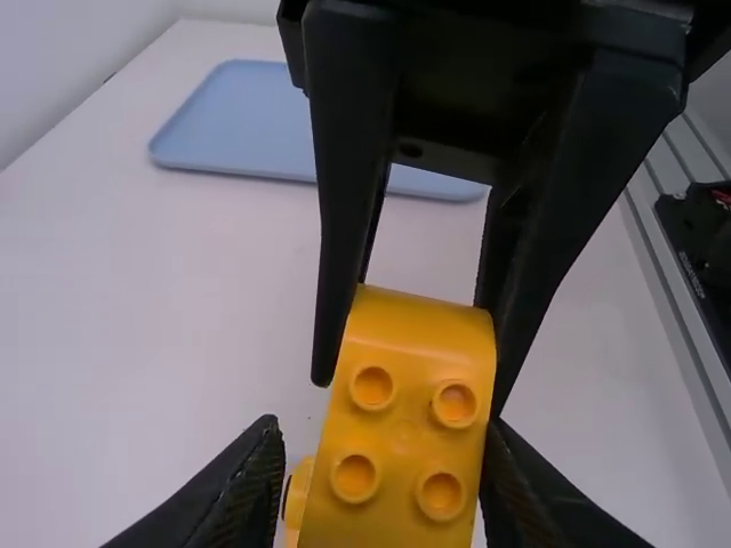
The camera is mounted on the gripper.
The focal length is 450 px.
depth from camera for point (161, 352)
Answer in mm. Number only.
335
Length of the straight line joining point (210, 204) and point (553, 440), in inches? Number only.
14.6
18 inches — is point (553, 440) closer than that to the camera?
yes
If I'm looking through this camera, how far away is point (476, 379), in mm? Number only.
87
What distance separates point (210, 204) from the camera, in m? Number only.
0.448
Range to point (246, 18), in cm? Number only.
77.8
